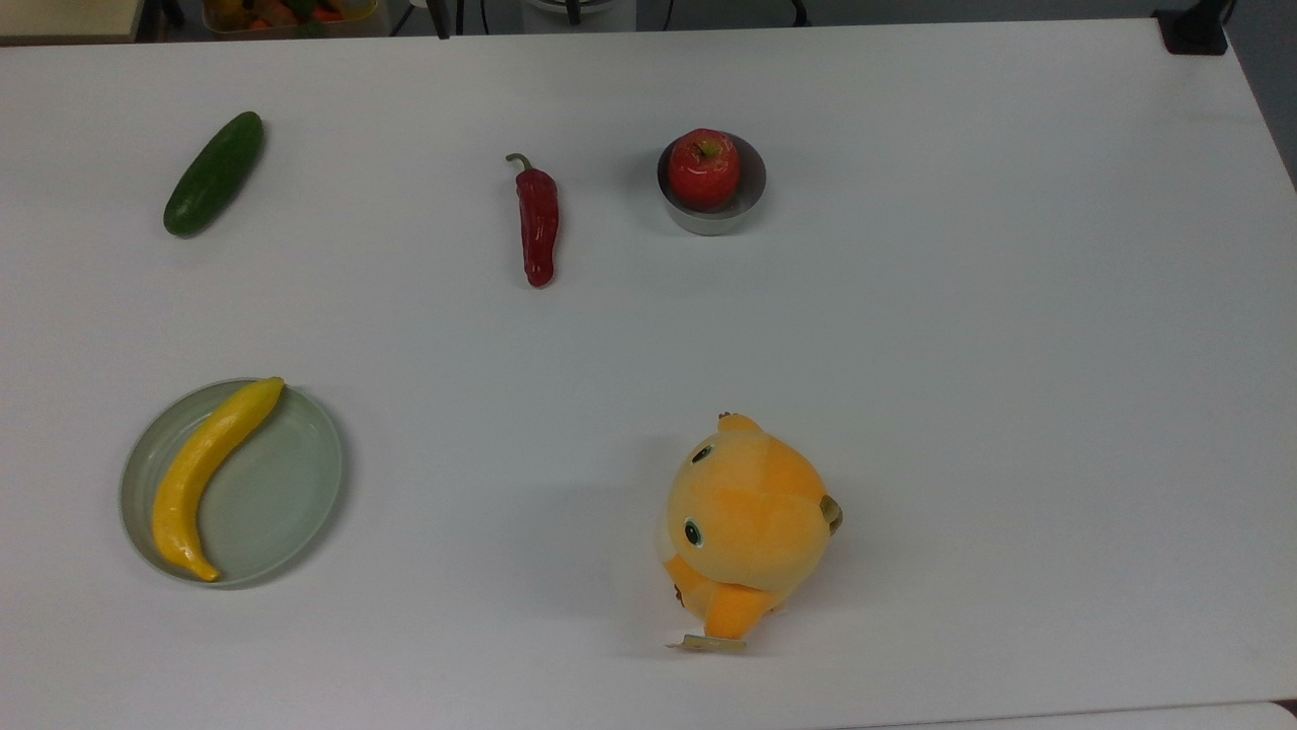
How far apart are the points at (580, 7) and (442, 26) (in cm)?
9.7
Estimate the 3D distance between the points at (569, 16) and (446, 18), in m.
0.090
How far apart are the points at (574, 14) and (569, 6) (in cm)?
0.7
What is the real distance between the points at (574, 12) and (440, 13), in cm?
9.3
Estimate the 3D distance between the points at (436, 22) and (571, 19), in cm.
9.4
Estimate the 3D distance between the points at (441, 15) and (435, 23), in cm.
0.7
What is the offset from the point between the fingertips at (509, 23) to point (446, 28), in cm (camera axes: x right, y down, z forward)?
-4.4, 0.4, -0.1
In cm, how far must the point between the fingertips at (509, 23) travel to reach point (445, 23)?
4.4
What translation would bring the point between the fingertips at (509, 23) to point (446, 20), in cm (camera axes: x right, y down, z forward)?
-4.4, -0.2, 0.1
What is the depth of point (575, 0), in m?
0.616
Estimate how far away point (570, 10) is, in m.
0.617
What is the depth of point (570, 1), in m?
0.612
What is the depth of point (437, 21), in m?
0.621
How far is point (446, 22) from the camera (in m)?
0.637
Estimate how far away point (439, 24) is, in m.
0.623
